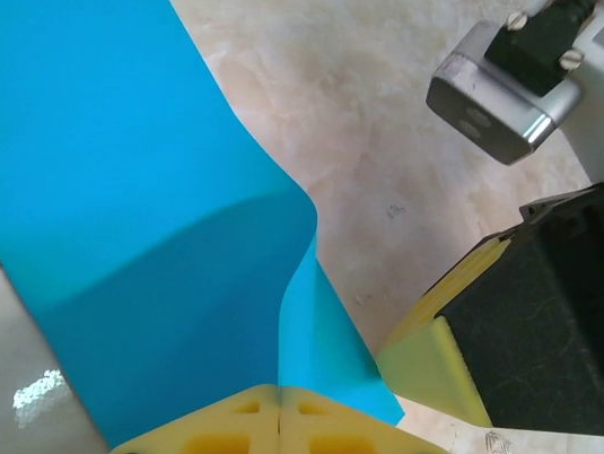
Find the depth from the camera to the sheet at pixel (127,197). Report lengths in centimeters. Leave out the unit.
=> 13
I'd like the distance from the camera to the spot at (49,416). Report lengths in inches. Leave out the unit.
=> 4
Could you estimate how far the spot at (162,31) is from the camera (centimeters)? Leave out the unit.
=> 16
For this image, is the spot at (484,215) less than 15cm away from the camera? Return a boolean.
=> False
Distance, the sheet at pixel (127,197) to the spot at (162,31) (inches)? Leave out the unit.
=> 3
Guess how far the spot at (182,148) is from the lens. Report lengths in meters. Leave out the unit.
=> 0.15
